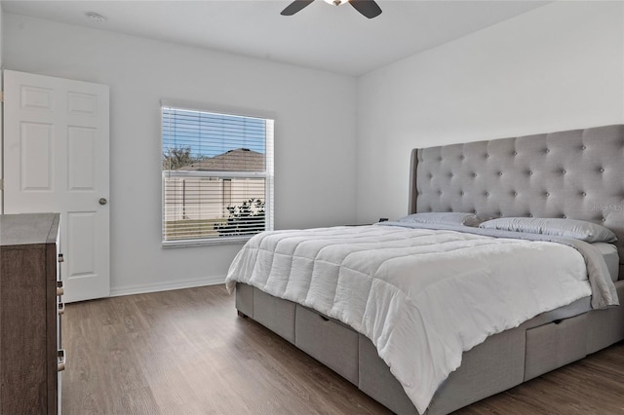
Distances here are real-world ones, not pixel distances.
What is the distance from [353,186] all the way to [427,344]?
149 inches

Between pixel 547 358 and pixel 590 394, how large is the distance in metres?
0.23

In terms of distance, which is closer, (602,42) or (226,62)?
(602,42)

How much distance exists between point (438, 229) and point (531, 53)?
164 centimetres

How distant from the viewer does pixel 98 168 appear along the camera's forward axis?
367 cm

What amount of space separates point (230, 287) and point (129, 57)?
7.91 feet

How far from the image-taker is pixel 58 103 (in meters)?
3.47

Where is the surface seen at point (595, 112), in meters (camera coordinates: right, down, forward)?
(2.04, -0.68, 2.96)

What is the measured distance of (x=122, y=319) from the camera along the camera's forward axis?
10.4 feet

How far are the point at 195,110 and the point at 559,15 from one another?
330 cm

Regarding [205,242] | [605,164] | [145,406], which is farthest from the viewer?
[205,242]

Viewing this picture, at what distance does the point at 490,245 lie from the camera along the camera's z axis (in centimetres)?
230

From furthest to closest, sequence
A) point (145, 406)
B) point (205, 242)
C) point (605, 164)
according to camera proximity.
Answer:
point (205, 242)
point (605, 164)
point (145, 406)

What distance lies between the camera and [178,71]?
4.11 meters

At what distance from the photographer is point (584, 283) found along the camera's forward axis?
2.29 m

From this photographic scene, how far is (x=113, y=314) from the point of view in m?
3.28

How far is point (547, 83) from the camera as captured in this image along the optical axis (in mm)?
3246

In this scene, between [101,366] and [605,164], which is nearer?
[101,366]

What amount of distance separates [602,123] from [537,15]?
1042mm

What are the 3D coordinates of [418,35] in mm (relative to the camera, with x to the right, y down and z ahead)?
(999, -1611, 3848)

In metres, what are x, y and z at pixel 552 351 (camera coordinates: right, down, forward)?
(1.27, 0.76, 2.18)

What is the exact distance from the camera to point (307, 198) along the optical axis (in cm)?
496
